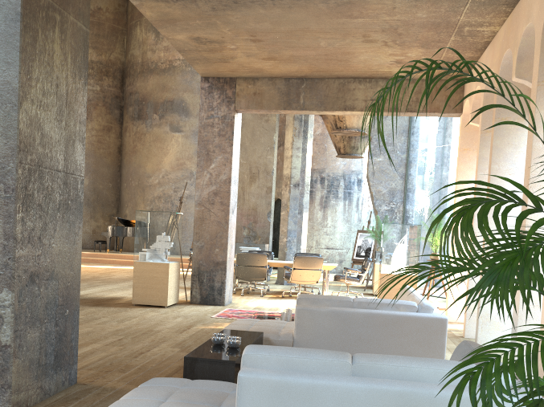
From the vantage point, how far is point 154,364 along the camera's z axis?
6.41 metres

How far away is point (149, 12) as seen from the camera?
8.73m

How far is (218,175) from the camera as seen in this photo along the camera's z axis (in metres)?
12.1

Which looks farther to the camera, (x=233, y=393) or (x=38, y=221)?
(x=38, y=221)

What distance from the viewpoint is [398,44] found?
385 inches

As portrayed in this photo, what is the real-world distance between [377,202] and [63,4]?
45.2 ft

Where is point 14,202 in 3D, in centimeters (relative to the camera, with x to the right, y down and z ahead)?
(-162, -1, 437)

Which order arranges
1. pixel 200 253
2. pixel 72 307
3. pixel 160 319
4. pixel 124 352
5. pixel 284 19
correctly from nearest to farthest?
pixel 72 307 → pixel 124 352 → pixel 284 19 → pixel 160 319 → pixel 200 253

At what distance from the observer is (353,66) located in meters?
11.1

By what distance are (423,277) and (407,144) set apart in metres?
15.9

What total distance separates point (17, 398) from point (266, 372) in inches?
81.8

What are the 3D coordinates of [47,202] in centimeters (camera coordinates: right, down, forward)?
(-155, -1, 483)

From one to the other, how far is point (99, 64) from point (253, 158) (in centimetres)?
1098

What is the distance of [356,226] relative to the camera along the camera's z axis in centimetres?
2536

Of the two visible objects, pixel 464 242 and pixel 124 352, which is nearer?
pixel 464 242

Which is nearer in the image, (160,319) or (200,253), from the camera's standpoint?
(160,319)

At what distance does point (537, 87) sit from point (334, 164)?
18.5 meters

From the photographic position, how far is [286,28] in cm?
921

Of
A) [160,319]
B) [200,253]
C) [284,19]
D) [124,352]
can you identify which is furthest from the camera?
[200,253]

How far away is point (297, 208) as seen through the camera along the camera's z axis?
59.5 feet

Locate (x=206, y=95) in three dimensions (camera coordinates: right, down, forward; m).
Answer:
(-1.11, -1.82, 12.16)

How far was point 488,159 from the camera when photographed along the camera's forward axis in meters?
9.74

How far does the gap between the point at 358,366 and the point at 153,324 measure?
20.4 ft
